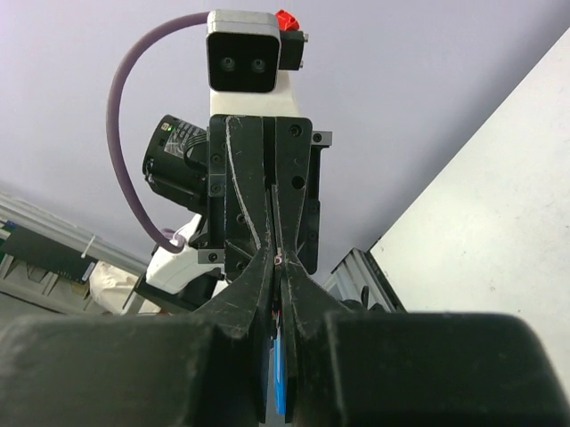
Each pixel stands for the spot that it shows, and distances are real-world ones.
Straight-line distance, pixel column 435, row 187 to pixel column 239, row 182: 0.641 metres.
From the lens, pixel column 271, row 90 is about 0.228 metres away.
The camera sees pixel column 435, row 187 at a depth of 0.735 metres.
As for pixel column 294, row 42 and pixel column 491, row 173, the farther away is pixel column 491, row 173.
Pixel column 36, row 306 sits 2.470 metres from the camera.
